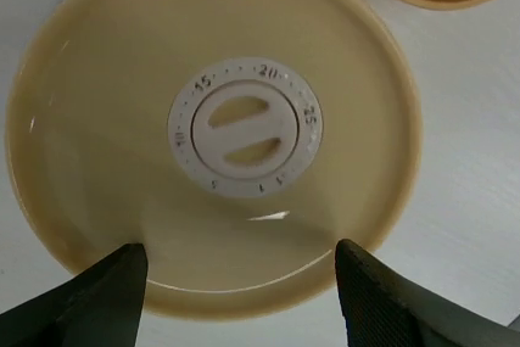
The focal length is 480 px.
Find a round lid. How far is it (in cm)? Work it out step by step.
Position in the image: (211, 108)
Edges: (31, 43), (397, 213)
Span in the image = √((397 - 31)² + (213 - 43)²) = 404 px
True span ≈ 11.5 cm
Depth = focal length × true span / span in the image = 480 × 11.5 / 404 = 13.7 cm
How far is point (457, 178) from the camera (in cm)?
23.0
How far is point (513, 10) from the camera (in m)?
0.195
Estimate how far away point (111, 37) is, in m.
0.121
